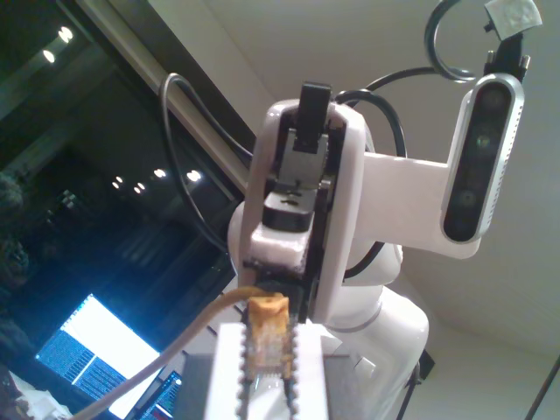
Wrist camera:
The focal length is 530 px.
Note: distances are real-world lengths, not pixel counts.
- distance from the spot at pixel <149, 304> to the spot at pixel <490, 305>: 1.90 m
- the spot at pixel <149, 304> depth value: 2.90 m
- the spot at pixel <545, 282> depth value: 2.56 m
- camera depth of the spot at pixel <325, 31>: 2.17 m
